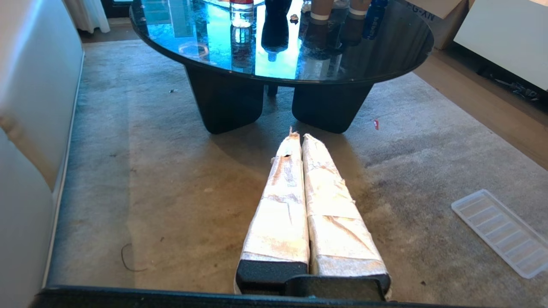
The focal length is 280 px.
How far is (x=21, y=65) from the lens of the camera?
0.605 metres

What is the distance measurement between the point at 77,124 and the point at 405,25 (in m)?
1.246

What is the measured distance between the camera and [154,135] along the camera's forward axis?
1.057 metres

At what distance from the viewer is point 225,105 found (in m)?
0.997

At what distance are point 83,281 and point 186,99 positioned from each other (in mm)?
798

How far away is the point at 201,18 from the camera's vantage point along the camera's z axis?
2.599ft

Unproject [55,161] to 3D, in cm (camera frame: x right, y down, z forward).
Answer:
(-53.3, 0.7, 66.7)

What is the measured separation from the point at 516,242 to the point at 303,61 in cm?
86.7

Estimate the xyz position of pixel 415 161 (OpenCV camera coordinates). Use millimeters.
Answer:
(549, 15, 1071)

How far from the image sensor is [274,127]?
1.147 m

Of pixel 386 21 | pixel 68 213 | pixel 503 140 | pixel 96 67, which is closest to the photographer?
pixel 68 213

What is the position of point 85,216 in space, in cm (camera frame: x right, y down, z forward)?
(-55.1, 17.1, 80.1)

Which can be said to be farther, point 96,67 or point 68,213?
point 96,67

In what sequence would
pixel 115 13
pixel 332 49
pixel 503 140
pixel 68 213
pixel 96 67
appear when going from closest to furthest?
pixel 332 49
pixel 68 213
pixel 503 140
pixel 96 67
pixel 115 13

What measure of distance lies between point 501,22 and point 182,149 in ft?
5.749

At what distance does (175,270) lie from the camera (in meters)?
0.718

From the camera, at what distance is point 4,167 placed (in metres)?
0.478

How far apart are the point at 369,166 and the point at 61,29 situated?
3.834ft

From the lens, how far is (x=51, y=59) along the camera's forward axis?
30.42 inches

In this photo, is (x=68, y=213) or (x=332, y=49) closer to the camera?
(x=332, y=49)

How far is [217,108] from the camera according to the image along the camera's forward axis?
985 mm

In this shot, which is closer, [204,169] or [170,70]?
[204,169]

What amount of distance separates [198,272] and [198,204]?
0.214 m
